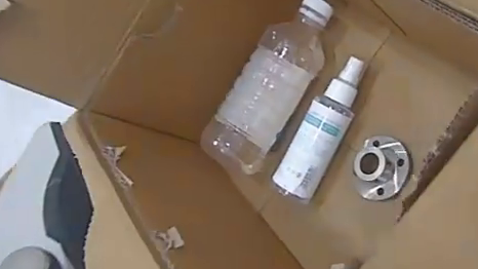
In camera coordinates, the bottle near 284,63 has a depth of 47 cm.
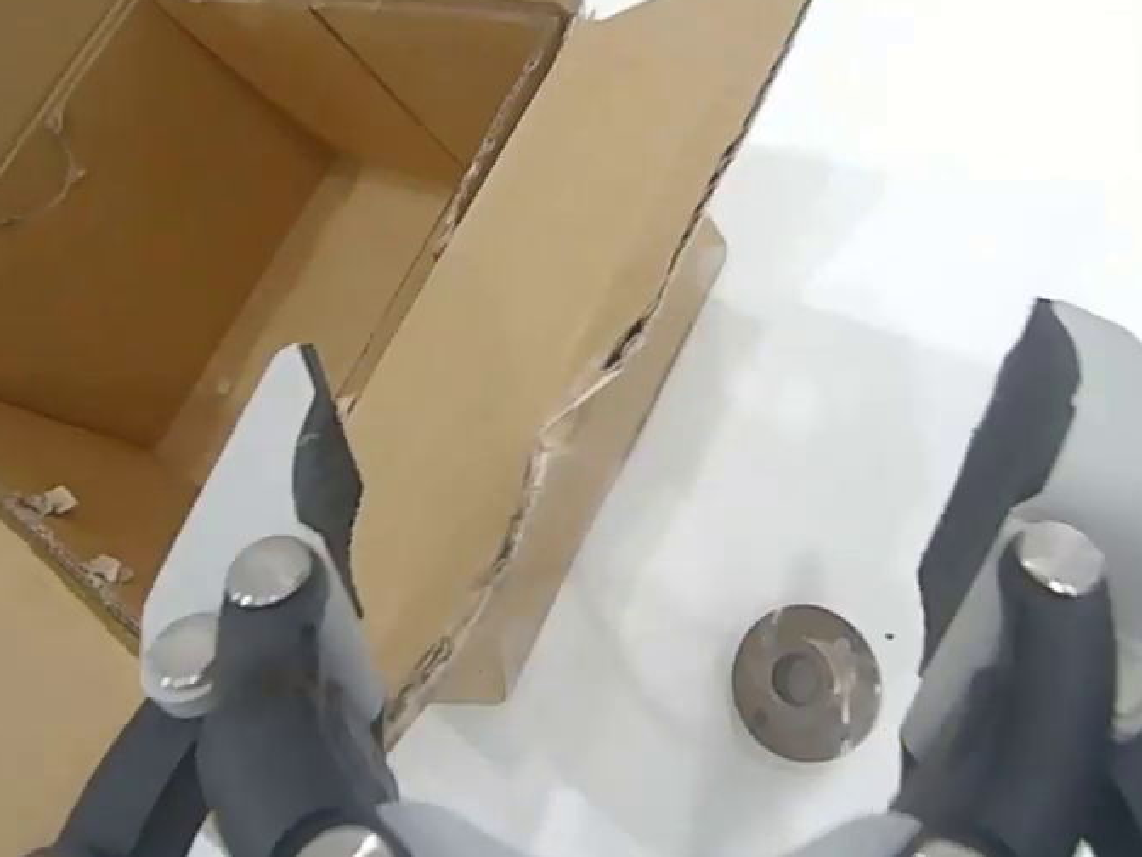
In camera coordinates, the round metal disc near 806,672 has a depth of 30 cm.
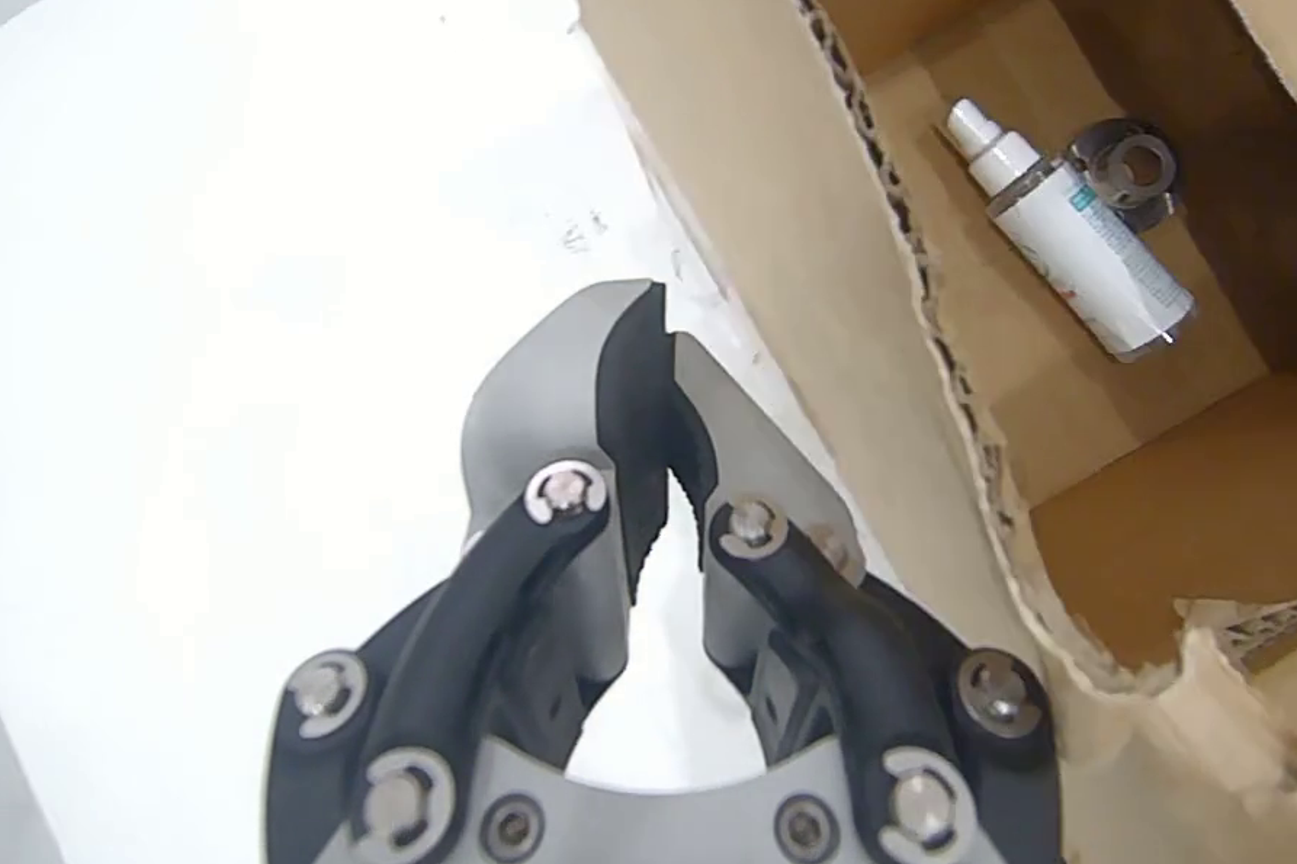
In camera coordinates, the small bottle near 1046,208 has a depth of 30 cm.
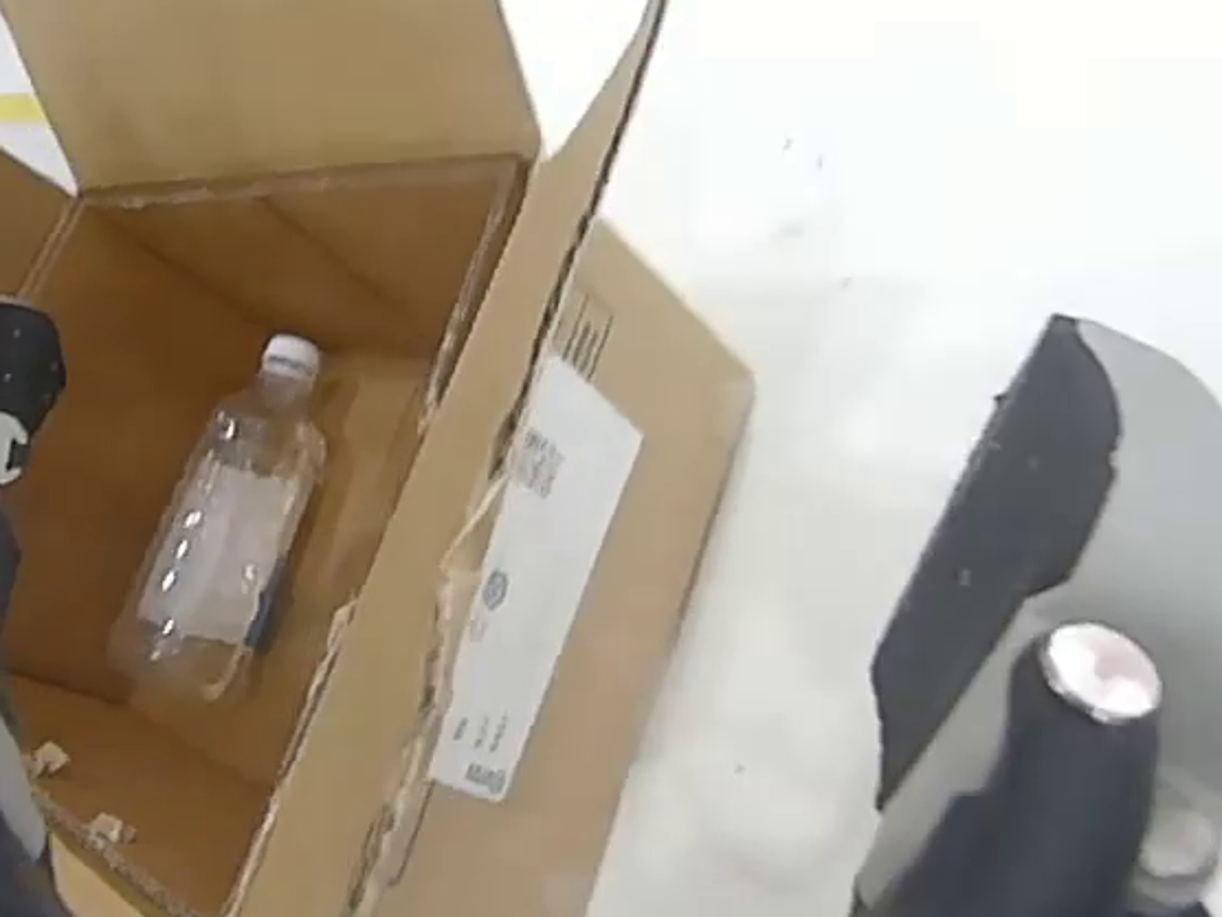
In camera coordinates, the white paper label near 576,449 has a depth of 33 cm.
